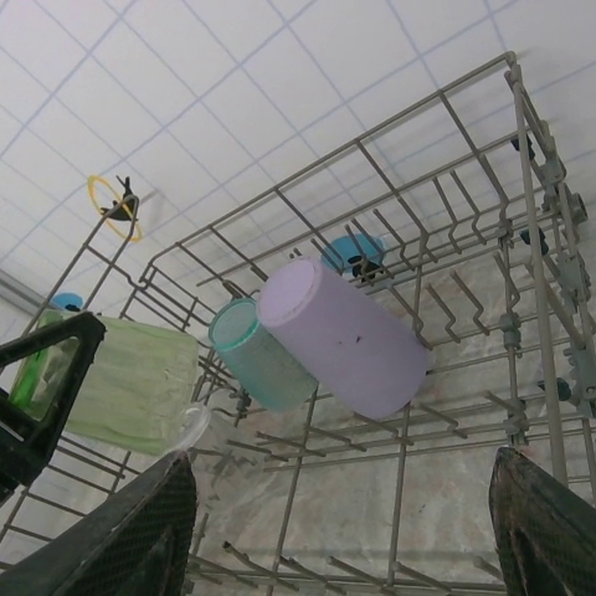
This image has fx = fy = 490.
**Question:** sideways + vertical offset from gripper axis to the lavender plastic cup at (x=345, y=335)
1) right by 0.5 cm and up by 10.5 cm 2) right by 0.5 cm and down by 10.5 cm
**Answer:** 2

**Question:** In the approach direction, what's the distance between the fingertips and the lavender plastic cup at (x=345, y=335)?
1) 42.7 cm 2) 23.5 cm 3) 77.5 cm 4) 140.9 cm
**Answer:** 2

